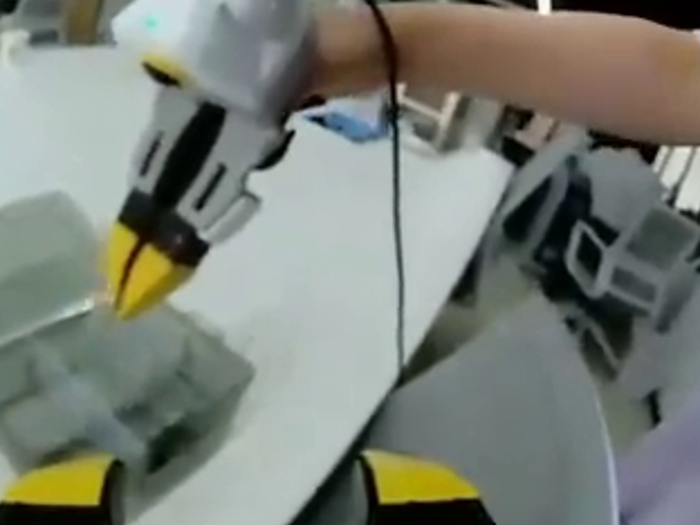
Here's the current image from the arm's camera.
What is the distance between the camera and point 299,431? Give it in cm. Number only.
34.9
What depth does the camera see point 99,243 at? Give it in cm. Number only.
35.7
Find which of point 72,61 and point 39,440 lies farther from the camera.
point 72,61
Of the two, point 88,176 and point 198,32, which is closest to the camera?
point 198,32
